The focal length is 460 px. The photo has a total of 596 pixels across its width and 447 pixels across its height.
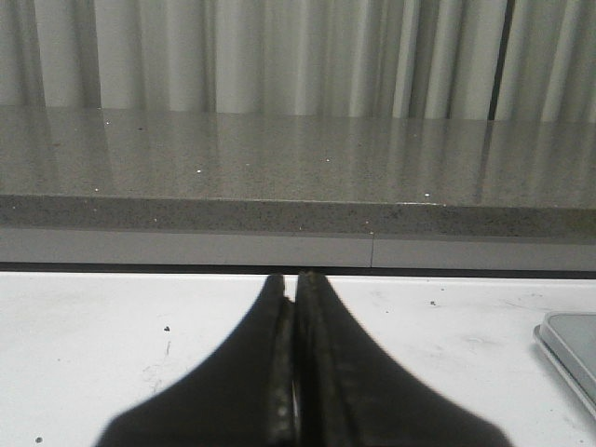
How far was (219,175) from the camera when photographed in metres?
0.61

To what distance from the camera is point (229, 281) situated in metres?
0.54

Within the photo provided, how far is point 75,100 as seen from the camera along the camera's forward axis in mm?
1078

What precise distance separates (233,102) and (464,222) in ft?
2.27

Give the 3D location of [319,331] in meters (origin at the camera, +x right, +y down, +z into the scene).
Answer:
(0.004, 0.025, 0.088)

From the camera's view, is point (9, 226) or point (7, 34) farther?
point (7, 34)

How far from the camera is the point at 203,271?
1.831 feet

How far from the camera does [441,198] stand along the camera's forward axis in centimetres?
54.4

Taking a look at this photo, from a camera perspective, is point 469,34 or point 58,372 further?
point 469,34

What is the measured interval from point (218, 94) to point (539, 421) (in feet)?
3.05

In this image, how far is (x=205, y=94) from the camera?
109.2 cm

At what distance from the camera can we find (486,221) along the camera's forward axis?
53.3cm

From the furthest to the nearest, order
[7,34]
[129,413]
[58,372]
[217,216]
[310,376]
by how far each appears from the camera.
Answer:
[7,34] → [217,216] → [58,372] → [310,376] → [129,413]

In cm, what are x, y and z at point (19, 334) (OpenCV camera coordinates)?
(-26.1, 12.3, 43.0)

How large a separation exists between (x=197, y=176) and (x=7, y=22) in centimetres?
75.7

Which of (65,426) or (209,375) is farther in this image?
(65,426)

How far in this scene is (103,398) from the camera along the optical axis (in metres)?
0.36

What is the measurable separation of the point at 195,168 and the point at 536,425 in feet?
1.59

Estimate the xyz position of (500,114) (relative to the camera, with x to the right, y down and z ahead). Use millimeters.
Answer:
(496, -218, 1131)

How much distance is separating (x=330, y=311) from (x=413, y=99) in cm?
111.2

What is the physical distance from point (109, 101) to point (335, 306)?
1097mm

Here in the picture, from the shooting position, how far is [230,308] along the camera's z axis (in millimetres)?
481

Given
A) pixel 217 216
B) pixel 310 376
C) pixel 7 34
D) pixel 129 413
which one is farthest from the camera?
pixel 7 34
